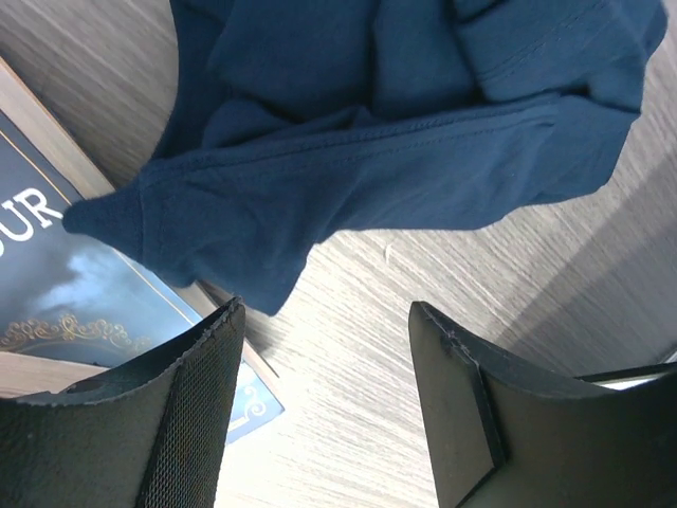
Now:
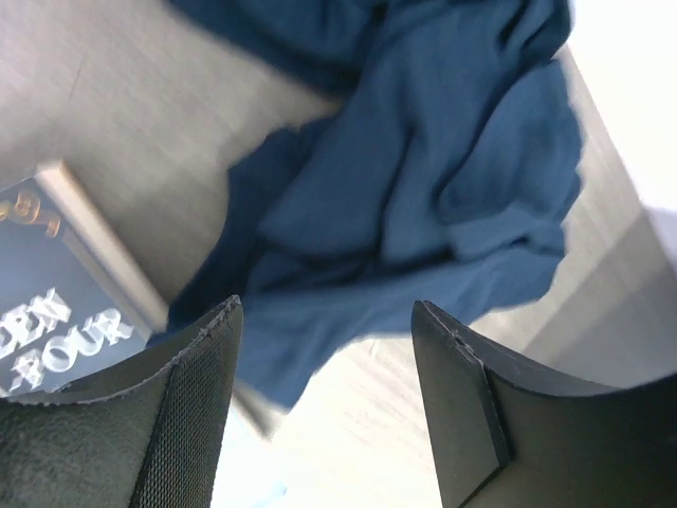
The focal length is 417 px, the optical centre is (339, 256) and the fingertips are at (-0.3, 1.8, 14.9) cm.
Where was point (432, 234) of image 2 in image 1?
[446, 61]
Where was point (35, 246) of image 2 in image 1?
out of view
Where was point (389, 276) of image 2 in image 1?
[389, 125]
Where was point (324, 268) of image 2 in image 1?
[299, 115]
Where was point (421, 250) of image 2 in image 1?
[432, 88]
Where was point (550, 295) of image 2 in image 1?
[612, 184]
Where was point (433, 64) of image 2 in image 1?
out of view
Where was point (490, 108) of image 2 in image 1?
out of view
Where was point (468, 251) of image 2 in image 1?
[500, 92]
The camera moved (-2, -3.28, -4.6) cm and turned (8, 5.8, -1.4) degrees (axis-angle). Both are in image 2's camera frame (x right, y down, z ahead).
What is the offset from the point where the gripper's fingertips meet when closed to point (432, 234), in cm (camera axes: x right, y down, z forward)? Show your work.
Same point in image 1: (446, 61)
Lens distortion: small
With the camera's turn undone = (446, 61) rotated by (-8, -5.8, 1.4) degrees = (401, 133)
Parallax in y = 133 − 234 = -101 px
Pixels from centre = 133 − 256 = -123 px
Depth = (focal length × move down − pixels from centre × move ahead) / parallax = (417 × (-3.28) − (-123) × (-4.6)) / (-101) = (-1367.76 − 565.8) / (-101) = -1933.56 / (-101) = 19.1 cm
Right of the camera = (x − centre x) × depth / focal length = (432 − 339) × 19.1 / 417 = 4.3 cm
Down from the camera = (y − centre y) × depth / focal length = (234 − 256) × 19.1 / 417 = -1.0 cm
From the fingertips = (right, down, depth) − fingertips = (4.3, -1.0, 19.1) − (-0.3, 1.8, 14.9) = (4.6, -2.8, 4.2) cm
Between the fingers? no
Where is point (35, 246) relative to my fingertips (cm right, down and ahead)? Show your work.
Same point in image 1: out of view, so can't triangulate
Depth ≈ 16.2 cm
Right of the camera ≈ -12.0 cm
Down from the camera ≈ -0.4 cm
From the fingertips = (right, down, depth) − fingertips = (-12.0, -0.4, 16.2) − (-0.3, 1.8, 14.9) = (-11.7, -2.2, 1.3) cm
Between the fingers? no
